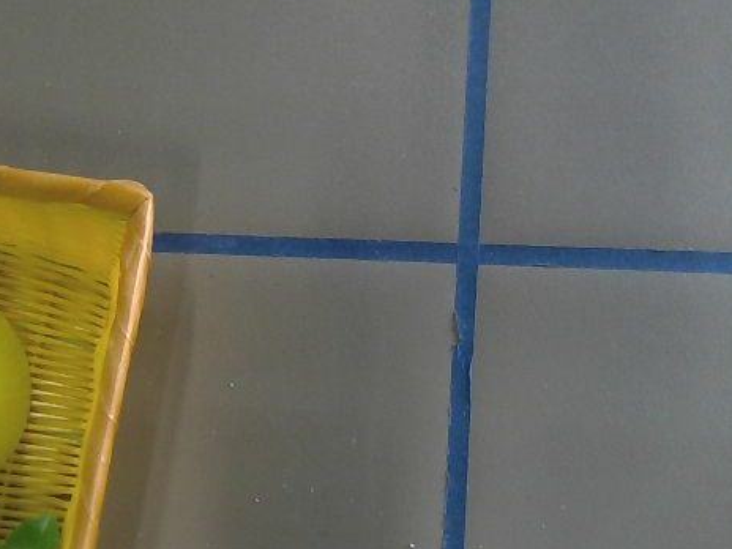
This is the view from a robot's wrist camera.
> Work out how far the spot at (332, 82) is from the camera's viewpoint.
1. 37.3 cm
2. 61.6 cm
1.
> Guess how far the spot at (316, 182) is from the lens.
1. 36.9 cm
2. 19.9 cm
1.
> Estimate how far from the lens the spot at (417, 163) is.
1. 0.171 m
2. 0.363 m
2.
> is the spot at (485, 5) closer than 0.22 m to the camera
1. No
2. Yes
1.
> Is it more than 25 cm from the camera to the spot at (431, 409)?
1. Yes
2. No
1.
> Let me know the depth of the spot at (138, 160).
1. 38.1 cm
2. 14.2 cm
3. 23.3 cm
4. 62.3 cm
1.
